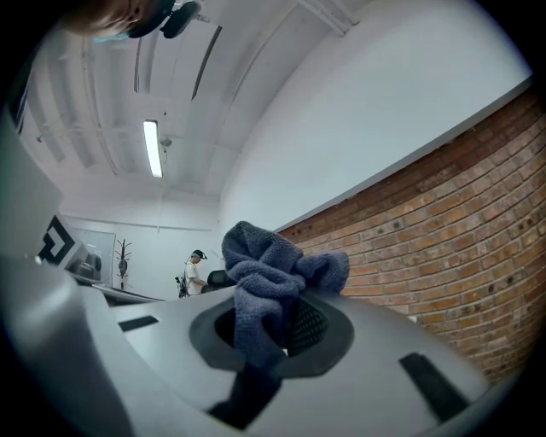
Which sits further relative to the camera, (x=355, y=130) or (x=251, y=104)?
(x=251, y=104)

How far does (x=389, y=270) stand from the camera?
0.48 meters

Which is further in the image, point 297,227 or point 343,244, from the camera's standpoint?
point 297,227

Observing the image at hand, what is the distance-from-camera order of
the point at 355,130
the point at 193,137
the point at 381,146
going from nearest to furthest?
the point at 381,146
the point at 355,130
the point at 193,137

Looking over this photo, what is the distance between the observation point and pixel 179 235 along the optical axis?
2.59 metres

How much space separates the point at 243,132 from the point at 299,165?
1602mm

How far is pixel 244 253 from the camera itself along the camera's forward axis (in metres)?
0.10

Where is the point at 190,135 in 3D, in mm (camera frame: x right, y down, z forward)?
(-1417, -1384, 1707)

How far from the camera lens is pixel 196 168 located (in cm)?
240.7

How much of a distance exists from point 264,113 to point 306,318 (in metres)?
2.18

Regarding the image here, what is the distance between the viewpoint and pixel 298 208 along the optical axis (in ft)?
2.89

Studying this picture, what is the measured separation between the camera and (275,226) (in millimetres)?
1087

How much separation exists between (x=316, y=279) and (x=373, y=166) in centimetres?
63.1

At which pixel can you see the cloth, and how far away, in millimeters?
[269,273], 79 millimeters

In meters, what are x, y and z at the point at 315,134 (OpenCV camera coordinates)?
(0.274, -0.577, 0.778)

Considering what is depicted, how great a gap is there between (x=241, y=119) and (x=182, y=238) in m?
2.75

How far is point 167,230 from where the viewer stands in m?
2.46

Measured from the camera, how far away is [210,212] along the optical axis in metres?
3.25
